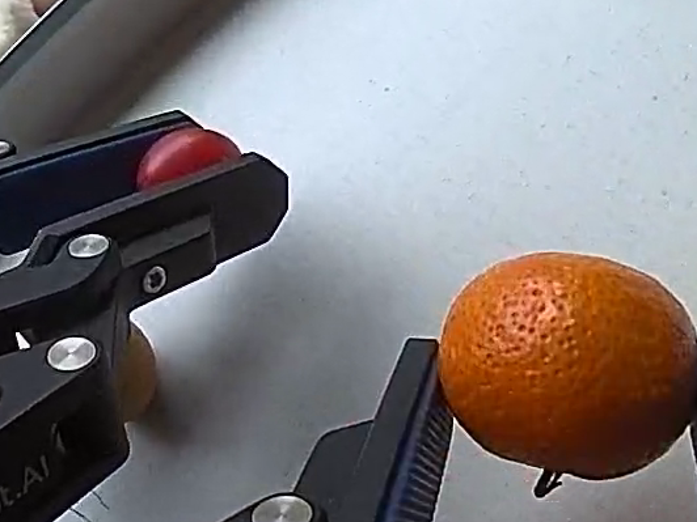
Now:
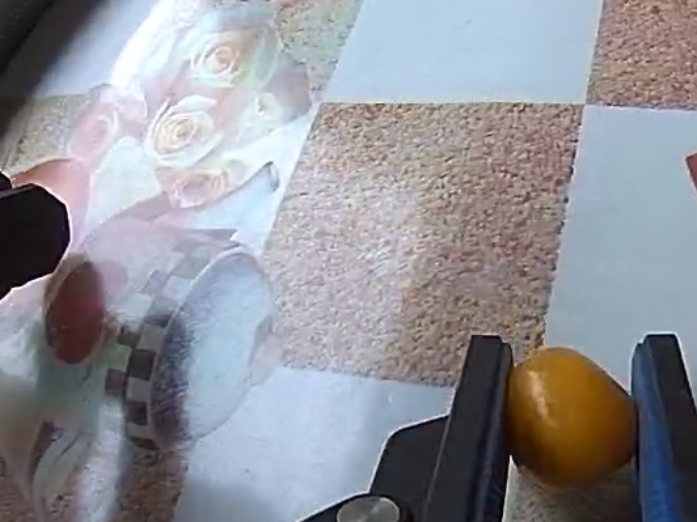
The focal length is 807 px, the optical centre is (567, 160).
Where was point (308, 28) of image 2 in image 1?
out of view
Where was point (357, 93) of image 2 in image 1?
out of view
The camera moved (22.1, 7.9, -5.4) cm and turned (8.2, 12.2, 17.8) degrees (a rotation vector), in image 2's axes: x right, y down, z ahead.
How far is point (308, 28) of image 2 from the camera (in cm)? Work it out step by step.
In image 1: out of view, so can't triangulate
Depth ≈ 20.0 cm
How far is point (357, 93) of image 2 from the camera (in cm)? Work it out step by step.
In image 1: out of view, so can't triangulate
Depth ≈ 18.5 cm
